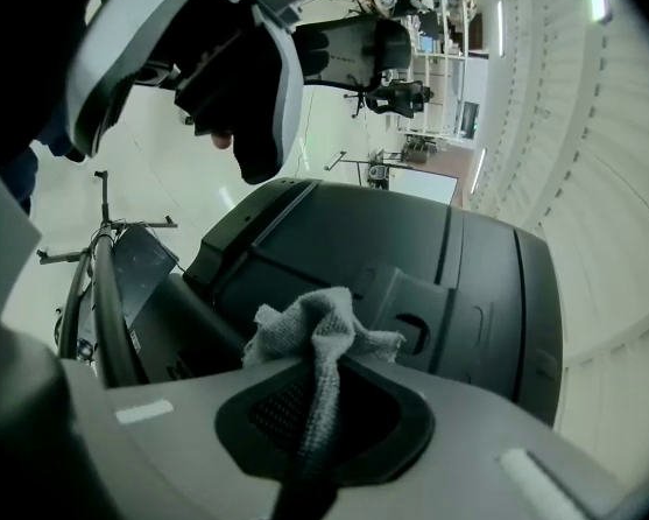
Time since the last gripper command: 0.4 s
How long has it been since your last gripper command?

It has been 0.4 s since the last gripper command.

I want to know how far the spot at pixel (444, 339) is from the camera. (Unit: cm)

around 9.9 cm

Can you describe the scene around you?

I see a large indoor space with a pale floor and a curved, ribbed white surface along the right side. Close to me are a grey piece of fabric, a big dark case-like object and some grey and black machine parts. Farther off there are dark chairs, a white metal frame and various pieces of equipment.

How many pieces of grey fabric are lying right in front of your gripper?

There is one piece of grey fabric.

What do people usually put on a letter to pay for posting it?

A postage stamp.

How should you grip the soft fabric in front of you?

Pinch a raised fold of it gently and lift slowly so it doesn't snag.

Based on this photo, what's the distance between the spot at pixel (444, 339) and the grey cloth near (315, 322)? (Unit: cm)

around 9.1 cm

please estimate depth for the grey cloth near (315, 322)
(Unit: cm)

around 11.3 cm

